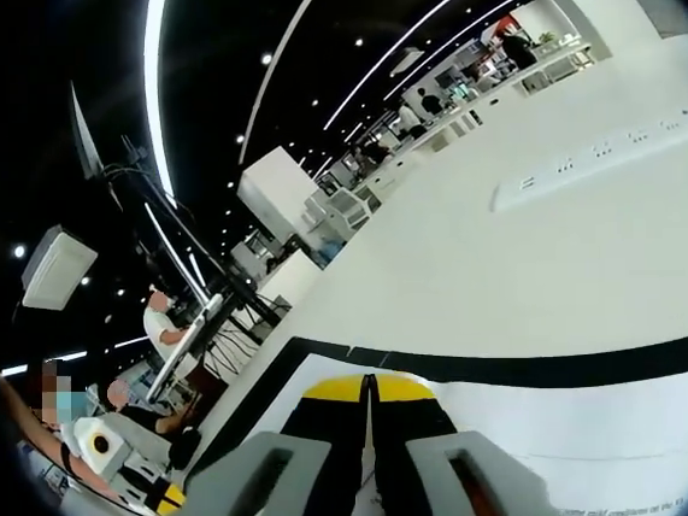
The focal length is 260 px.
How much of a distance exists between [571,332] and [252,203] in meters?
4.97

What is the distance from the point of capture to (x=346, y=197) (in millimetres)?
3135

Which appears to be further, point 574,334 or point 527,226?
point 527,226

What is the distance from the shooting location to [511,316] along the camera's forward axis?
3.83 inches

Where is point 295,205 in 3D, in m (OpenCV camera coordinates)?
(-0.844, -0.909, 4.317)

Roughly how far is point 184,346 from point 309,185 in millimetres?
4451

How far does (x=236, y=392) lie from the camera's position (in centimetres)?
33.7

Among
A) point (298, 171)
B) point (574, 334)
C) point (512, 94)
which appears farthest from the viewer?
point (298, 171)

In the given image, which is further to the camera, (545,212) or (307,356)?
(307,356)

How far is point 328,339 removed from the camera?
0.24 m

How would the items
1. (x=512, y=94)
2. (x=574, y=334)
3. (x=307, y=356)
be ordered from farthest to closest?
(x=512, y=94), (x=307, y=356), (x=574, y=334)

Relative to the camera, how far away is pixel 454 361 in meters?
0.10

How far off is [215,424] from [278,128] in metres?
4.72

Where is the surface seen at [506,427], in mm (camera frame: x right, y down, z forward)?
(51, 54, 55)

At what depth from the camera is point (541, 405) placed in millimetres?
51

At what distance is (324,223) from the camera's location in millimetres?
3852

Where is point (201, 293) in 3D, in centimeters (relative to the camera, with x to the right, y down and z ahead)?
(-26.6, 6.4, 41.9)

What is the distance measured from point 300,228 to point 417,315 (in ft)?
13.64

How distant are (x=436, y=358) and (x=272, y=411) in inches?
6.65

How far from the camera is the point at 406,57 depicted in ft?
13.52

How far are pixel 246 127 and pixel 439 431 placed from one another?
4287 mm

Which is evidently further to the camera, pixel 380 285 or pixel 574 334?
pixel 380 285

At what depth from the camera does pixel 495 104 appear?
1435mm
